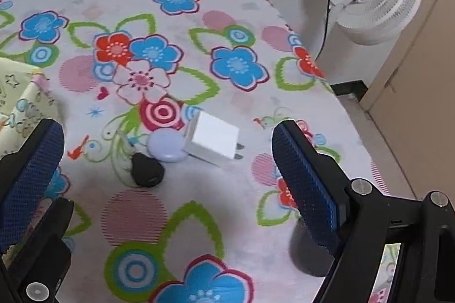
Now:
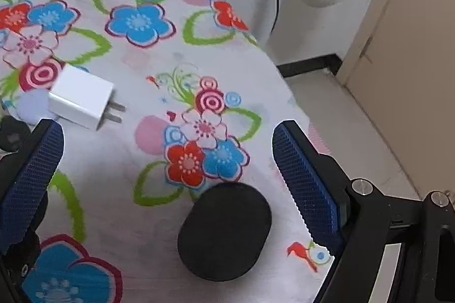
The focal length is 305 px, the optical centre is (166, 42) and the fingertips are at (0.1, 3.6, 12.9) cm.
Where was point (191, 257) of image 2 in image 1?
[300, 261]
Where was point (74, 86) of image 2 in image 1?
[211, 132]
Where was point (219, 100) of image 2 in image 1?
[310, 140]
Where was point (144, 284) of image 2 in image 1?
[269, 284]
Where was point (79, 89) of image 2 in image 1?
[214, 134]
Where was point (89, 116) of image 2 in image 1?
[224, 157]
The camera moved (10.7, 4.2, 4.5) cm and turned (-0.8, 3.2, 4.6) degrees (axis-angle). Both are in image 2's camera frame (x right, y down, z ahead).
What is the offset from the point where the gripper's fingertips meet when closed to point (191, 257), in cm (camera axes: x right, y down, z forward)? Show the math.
Match in image 1: (300, 261)
Lens distortion: too large to triangulate
Estimated depth ≈ 14.9 cm
Right of the camera ≈ 1.5 cm
Down from the camera ≈ 12.9 cm
Offset = (right, down, depth) - fingertips = (1.5, 12.9, 14.9) - (0.1, 3.6, 12.9) = (1.4, 9.3, 2.0) cm
Is that point where the fingertips would close? no
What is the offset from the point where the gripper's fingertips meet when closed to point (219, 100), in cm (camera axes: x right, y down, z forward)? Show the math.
Match in image 1: (310, 140)
Lens distortion: too large to triangulate
Estimated depth ≈ 27.2 cm
Right of the camera = (x - centre x) × depth / focal length = (219 - 166) × 27.2 / 305 = 4.7 cm
Down from the camera = (y - centre y) × depth / focal length = (100 - 42) × 27.2 / 305 = 5.2 cm
Offset = (right, down, depth) - fingertips = (4.7, 5.2, 27.2) - (0.1, 3.6, 12.9) = (4.6, 1.6, 14.3) cm
Is that point where the fingertips would close? no
